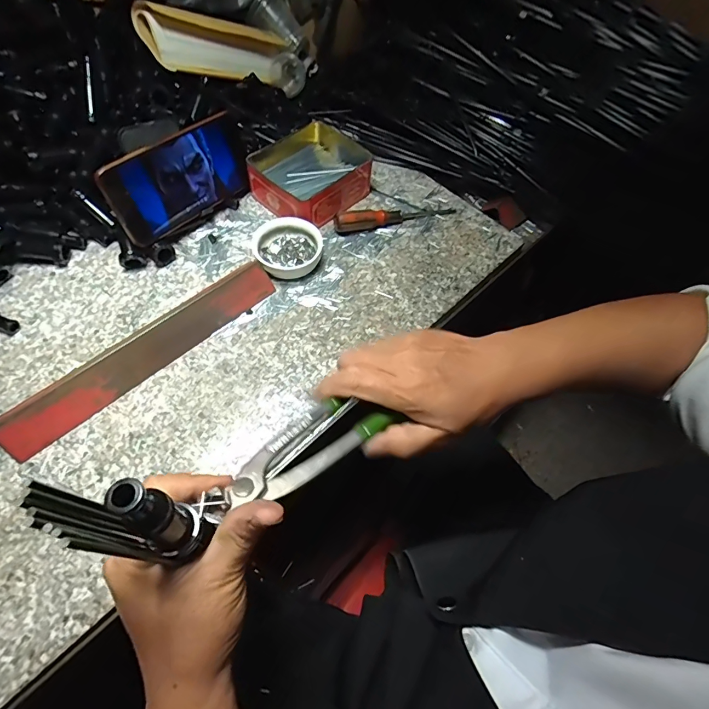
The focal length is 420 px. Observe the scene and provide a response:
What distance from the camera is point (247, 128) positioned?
1.692 feet

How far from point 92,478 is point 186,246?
25.5 centimetres

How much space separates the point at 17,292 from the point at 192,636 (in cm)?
39.1

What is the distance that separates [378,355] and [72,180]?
384mm

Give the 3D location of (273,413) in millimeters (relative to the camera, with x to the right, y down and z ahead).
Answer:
(-72, 52, 368)

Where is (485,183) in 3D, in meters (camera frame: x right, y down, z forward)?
(0.169, -0.220, 0.535)

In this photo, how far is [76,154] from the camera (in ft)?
1.403

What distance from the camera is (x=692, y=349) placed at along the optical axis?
0.308 meters

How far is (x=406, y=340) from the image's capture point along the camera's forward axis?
0.298m

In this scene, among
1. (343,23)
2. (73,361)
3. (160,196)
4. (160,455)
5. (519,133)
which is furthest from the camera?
(343,23)

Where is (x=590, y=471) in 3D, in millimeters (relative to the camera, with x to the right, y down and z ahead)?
(644, 319, 1133)

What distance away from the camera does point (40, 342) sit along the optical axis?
388 mm

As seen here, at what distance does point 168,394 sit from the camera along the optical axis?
370mm

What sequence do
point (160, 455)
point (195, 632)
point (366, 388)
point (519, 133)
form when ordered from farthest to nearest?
point (519, 133)
point (160, 455)
point (366, 388)
point (195, 632)

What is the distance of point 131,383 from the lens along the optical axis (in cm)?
36.9

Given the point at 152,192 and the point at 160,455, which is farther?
the point at 152,192

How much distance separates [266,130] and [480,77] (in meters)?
0.290

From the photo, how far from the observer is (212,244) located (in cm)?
46.2

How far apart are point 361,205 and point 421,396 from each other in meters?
0.325

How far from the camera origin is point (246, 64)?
0.578 m

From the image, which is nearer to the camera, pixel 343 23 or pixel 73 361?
pixel 73 361

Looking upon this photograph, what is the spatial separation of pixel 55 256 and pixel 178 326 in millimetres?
162

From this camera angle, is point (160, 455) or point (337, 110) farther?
point (337, 110)
